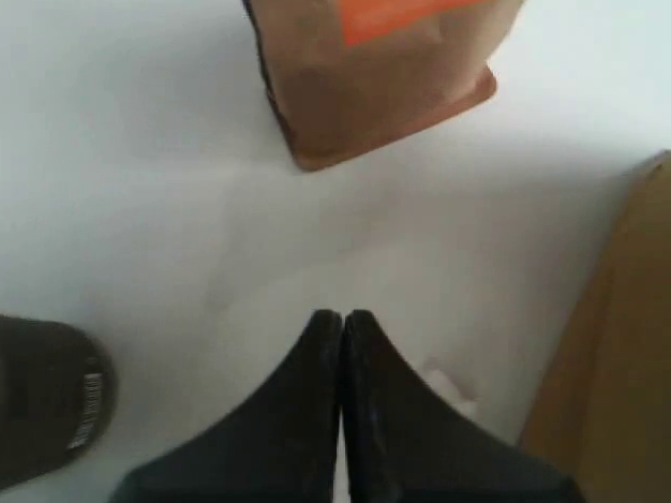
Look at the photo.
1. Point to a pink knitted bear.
No pink knitted bear in this image
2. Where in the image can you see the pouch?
column 369, row 68
